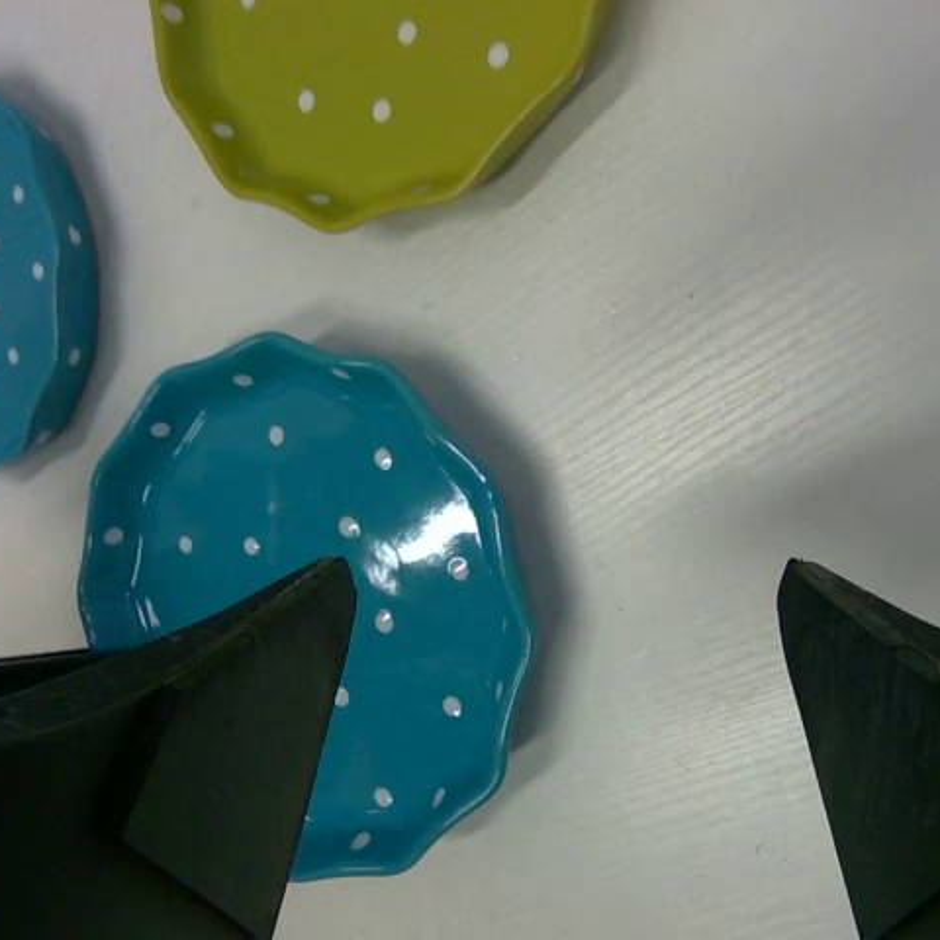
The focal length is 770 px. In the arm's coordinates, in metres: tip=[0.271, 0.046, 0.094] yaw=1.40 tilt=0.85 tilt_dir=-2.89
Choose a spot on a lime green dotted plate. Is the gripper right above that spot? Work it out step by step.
Lime green dotted plate: at (382, 89)
Spot straight below the gripper: (699, 504)
Error right in the picture ≈ -0.109 m
Error up in the picture ≈ 0.136 m
Picture right, in the arm's axes = (cos(yaw), sin(yaw)) = (cos(1.40), sin(1.40)) = (0.170, 0.985)
Picture up, in the arm's axes = (-sin(yaw), cos(yaw)) = (-0.985, 0.170)
Move = error right · picture right + error up · picture up = -0.109 · (0.170, 0.985) + 0.136 · (-0.985, 0.170) = (-0.152, -0.084) m
Target = tip + move = (0.271, 0.046) + (-0.152, -0.084) = (0.119, -0.038) m
Distance to move = √((-0.152)² + (-0.084)²) = 0.174 m
Lined up (within 0.02 m)? 0.174 ≥ 0.02, so no
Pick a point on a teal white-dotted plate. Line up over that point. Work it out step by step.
Teal white-dotted plate: at (298, 502)
Spot straight below the gripper: (699, 504)
Error right in the picture ≈ -0.153 m
Error up in the picture ≈ -0.007 m
Picture right, in the arm's axes = (cos(yaw), sin(yaw)) = (cos(1.40), sin(1.40)) = (0.170, 0.985)
Picture up, in the arm's axes = (-sin(yaw), cos(yaw)) = (-0.985, 0.170)
Move = error right · picture right + error up · picture up = -0.153 · (0.170, 0.985) + (-0.007) · (-0.985, 0.170) = (-0.019, -0.152) m
Target = tip + move = (0.271, 0.046) + (-0.019, -0.152) = (0.252, -0.106) m
Distance to move = √((-0.019)² + (-0.152)²) = 0.153 m
Lined up before the move (within 0.02 m)? 0.153 ≥ 0.02, so no
